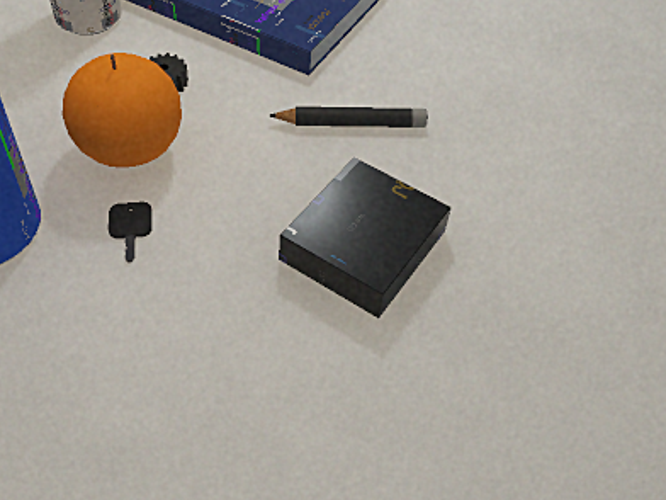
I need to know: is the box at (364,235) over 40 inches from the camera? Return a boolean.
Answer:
False
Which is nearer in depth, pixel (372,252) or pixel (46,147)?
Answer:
pixel (372,252)
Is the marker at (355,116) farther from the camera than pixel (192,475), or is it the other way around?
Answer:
marker at (355,116)
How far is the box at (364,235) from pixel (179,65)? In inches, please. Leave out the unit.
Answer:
8.4
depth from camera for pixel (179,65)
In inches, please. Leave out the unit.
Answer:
22.3
